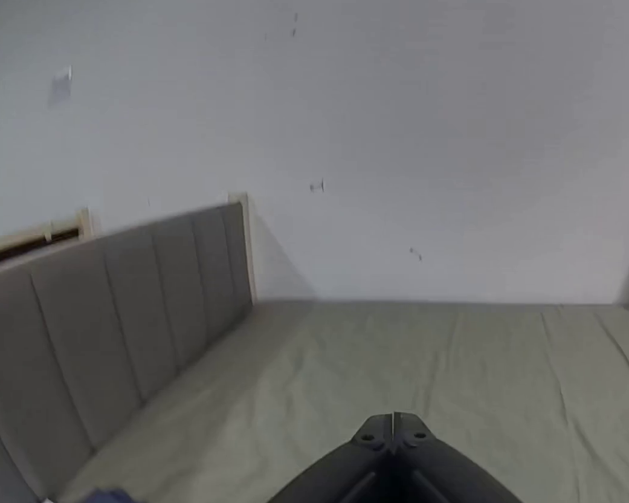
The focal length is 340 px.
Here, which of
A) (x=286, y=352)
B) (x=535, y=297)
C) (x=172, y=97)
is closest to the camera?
(x=286, y=352)

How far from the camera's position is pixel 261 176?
1.192m

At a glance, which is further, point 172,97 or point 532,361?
point 172,97

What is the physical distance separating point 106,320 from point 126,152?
1.023 m

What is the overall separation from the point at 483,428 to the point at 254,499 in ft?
1.304

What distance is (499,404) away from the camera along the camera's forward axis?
1.788 ft

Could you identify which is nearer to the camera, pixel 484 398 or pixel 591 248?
pixel 484 398

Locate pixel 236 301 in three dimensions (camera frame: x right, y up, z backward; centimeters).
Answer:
(-25.4, -15.6, -109.3)

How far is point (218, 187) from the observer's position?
1.246 meters

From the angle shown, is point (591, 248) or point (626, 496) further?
point (591, 248)

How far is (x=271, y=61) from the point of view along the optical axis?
3.605 ft

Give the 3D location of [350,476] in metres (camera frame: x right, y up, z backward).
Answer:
(0.007, -0.055, -0.073)

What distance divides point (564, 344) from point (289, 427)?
0.723 meters

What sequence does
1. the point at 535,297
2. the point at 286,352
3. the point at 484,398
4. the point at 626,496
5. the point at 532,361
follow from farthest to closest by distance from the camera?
the point at 535,297, the point at 286,352, the point at 532,361, the point at 484,398, the point at 626,496

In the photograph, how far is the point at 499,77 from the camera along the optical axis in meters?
0.905

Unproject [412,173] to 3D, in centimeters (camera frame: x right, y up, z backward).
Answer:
(30.6, 25.5, -105.4)

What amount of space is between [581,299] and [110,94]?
6.943ft

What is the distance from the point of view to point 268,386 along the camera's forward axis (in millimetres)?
702

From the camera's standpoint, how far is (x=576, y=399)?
49.8 centimetres

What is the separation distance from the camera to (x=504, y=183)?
0.976m

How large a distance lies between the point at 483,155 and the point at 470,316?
20.51 inches

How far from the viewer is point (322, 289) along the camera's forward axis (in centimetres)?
121.8

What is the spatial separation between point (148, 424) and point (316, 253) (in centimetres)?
77.5
